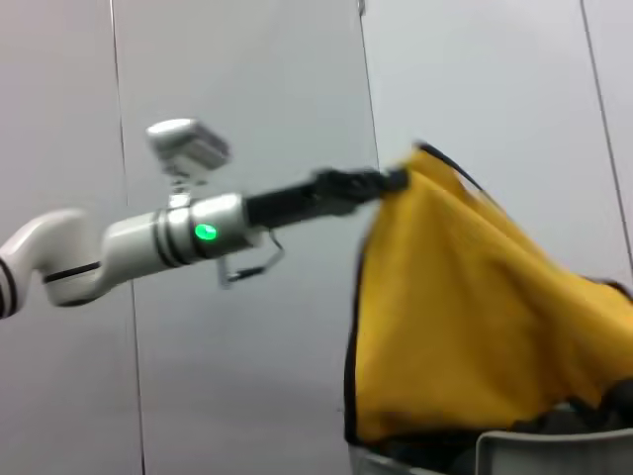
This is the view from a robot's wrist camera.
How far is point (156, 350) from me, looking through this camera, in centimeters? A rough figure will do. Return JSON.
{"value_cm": 79}
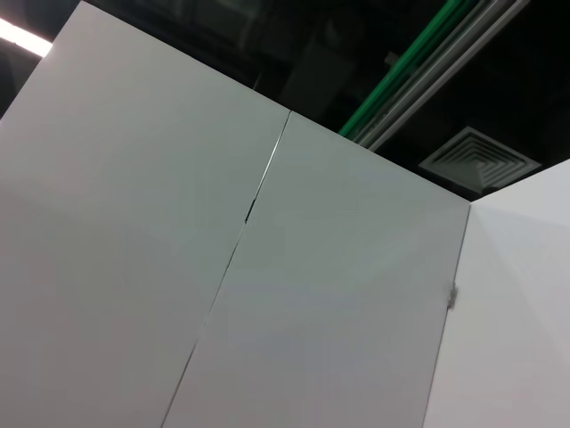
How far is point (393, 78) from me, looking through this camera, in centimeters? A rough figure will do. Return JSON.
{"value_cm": 259}
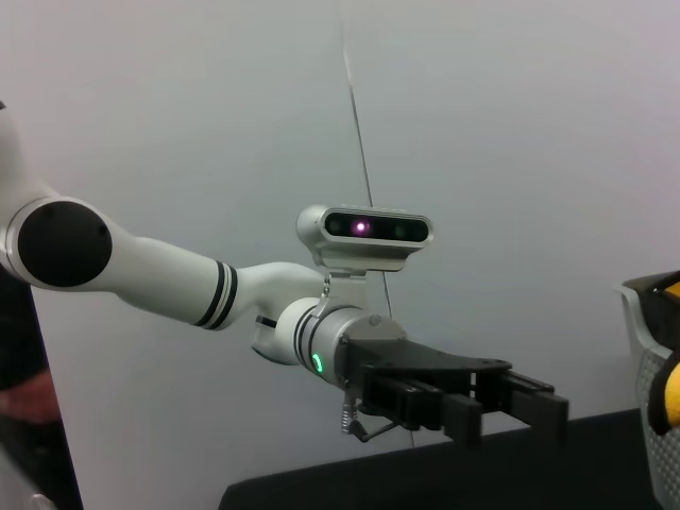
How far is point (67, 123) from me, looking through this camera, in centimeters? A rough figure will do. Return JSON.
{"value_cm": 73}
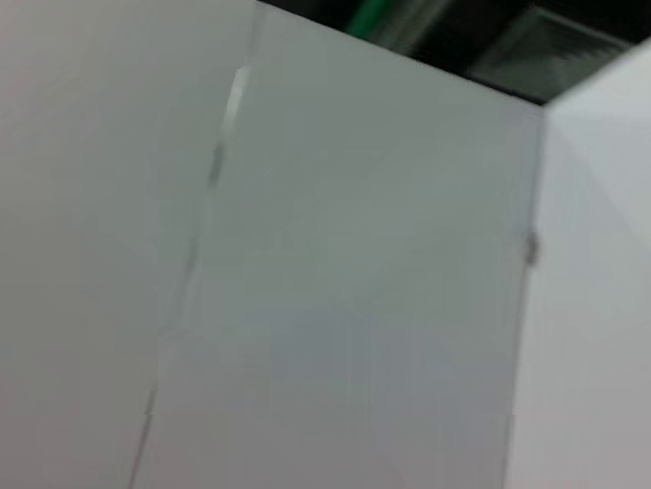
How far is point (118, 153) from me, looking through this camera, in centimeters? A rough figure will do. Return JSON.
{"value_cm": 84}
